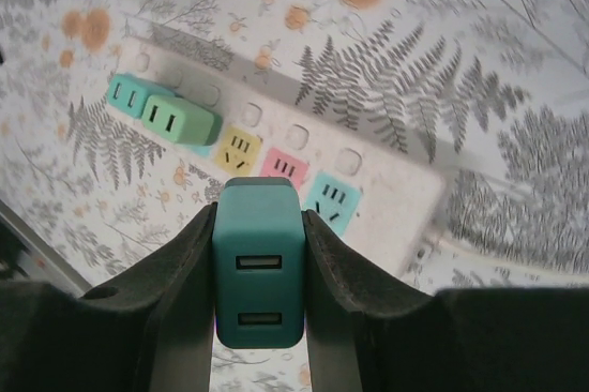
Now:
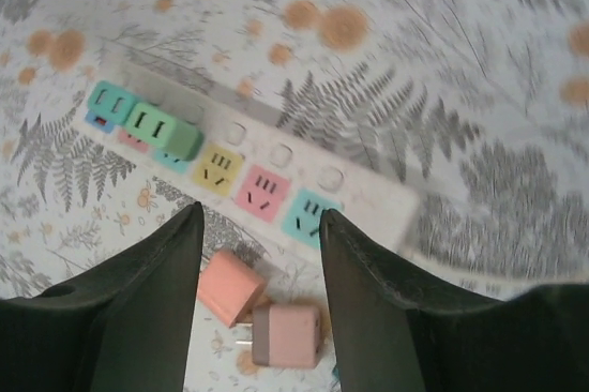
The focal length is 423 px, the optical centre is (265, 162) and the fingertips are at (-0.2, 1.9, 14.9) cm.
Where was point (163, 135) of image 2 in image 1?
[175, 129]
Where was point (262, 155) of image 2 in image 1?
[279, 137]
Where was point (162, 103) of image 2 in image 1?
[180, 85]
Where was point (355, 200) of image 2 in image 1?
[373, 184]
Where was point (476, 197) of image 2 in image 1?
[516, 172]
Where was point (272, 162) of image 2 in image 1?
[289, 144]
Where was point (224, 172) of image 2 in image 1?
[244, 156]
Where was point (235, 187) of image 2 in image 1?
[255, 171]
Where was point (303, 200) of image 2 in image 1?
[321, 184]
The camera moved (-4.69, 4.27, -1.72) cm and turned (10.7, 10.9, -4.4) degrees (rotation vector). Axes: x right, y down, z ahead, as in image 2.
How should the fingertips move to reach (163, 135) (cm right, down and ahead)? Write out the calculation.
In image 1: (175, 129)
Lens distortion: small
Corrected for the turn = (175, 129) rotated by (-10.7, -10.9, 4.4) degrees = (86, 198)
Disparity in x = 86 - 163 = -77 px
Pixels from centre = 86 - 265 = -179 px
Depth = (focal length × move right - pixels from centre × move ahead) / disparity = (423 × (-4.69) - (-179) × (-1.72)) / (-77) = (-1983.87 - 307.88) / (-77) = -2291.75 / (-77) = 29.8 cm
Right of the camera = (x - centre x) × depth / focal length = (163 - 265) × 29.8 / 423 = -7.2 cm
Down from the camera = (y - centre y) × depth / focal length = (135 - 162) × 29.8 / 423 = -1.9 cm
From the fingertips = (right, down, depth) - fingertips = (-7.2, -1.9, 29.8) - (-0.2, 1.9, 14.9) = (-7.0, -3.8, 14.9) cm
Between the fingers? no
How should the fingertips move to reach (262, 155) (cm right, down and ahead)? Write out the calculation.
In image 1: (279, 137)
Lens distortion: small
Corrected for the turn = (279, 137) rotated by (-10.7, -10.9, 4.4) degrees = (196, 215)
Disparity in x = 196 - 262 = -66 px
Pixels from centre = 196 - 265 = -69 px
Depth = (focal length × move right - pixels from centre × move ahead) / disparity = (423 × (-4.69) - (-69) × (-1.72)) / (-66) = (-1983.87 - 118.68) / (-66) = -2102.55 / (-66) = 31.9 cm
Right of the camera = (x - centre x) × depth / focal length = (262 - 265) × 31.9 / 423 = -0.2 cm
Down from the camera = (y - centre y) × depth / focal length = (155 - 162) × 31.9 / 423 = -0.5 cm
From the fingertips = (right, down, depth) - fingertips = (-0.2, -0.5, 31.9) - (-0.2, 1.9, 14.9) = (0.0, -2.4, 17.0) cm
Between the fingers? no
